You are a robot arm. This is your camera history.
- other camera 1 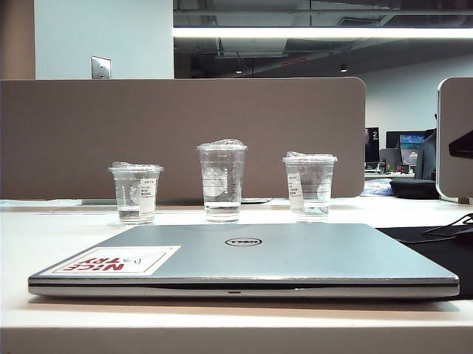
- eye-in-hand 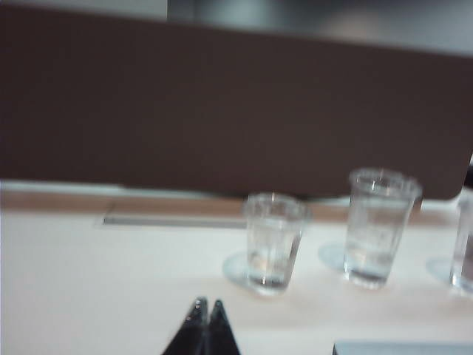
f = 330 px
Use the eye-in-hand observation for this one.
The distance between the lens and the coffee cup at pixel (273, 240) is 17 inches.
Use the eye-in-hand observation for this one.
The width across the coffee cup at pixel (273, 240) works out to 3 inches.
